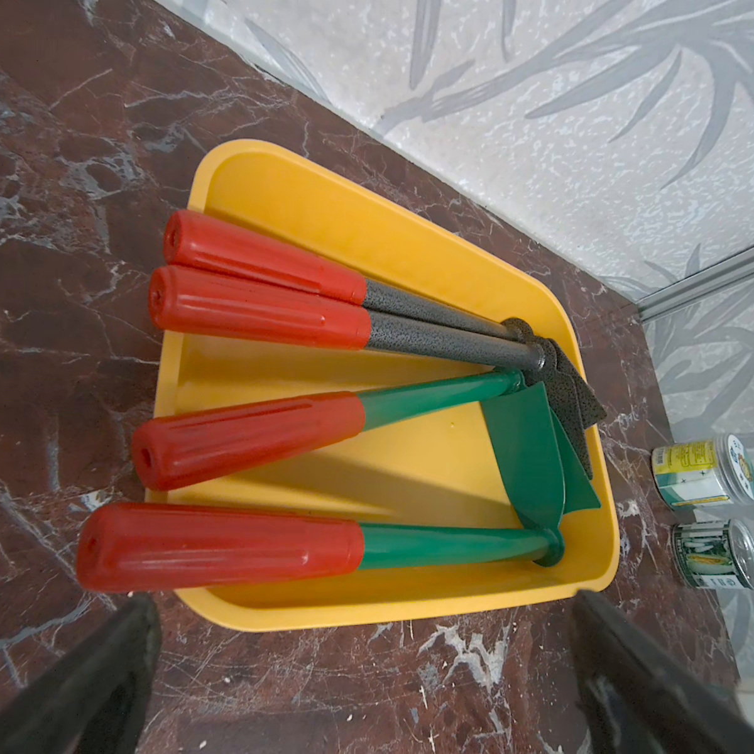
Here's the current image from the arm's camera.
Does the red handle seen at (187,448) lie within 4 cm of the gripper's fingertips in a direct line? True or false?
False.
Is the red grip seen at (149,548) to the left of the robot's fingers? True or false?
True.
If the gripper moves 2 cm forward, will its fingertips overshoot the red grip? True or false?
False.
